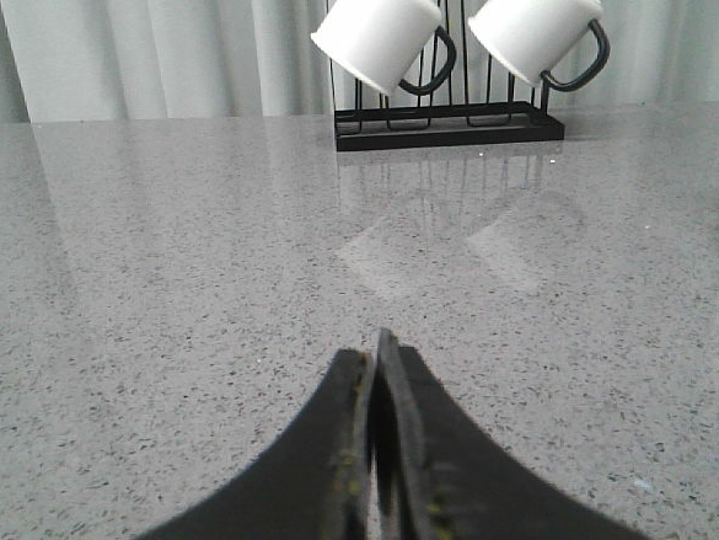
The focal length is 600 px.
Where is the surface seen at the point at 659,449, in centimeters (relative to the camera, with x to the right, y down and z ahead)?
(10.5, 6.3, 21.4)

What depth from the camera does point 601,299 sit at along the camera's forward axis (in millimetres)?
310

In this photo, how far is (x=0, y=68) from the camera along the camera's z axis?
0.737 meters

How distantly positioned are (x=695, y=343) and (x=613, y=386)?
0.054m

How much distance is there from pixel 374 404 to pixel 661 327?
229 millimetres

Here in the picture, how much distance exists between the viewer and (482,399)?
24.2 centimetres

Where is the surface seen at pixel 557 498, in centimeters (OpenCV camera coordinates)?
(2.1, 2.4, 6.4)

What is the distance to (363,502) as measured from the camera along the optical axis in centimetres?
6.6

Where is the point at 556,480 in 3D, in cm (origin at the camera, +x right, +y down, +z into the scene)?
(6.5, 7.0, 20.4)

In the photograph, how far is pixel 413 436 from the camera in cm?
8.0

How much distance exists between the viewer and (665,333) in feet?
0.913

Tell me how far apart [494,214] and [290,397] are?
0.759ft

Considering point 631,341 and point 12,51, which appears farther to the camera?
point 12,51

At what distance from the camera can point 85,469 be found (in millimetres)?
219

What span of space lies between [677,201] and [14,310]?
42.8cm

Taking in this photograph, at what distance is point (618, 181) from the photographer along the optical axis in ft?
1.557

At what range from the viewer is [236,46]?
732 millimetres

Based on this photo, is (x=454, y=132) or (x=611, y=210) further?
(x=454, y=132)

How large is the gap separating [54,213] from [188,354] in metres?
0.245

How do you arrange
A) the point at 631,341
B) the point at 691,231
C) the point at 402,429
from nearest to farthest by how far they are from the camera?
the point at 402,429 → the point at 631,341 → the point at 691,231

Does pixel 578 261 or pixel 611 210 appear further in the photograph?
pixel 611 210

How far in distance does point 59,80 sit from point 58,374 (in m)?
0.580

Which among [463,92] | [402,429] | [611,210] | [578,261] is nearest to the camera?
[402,429]
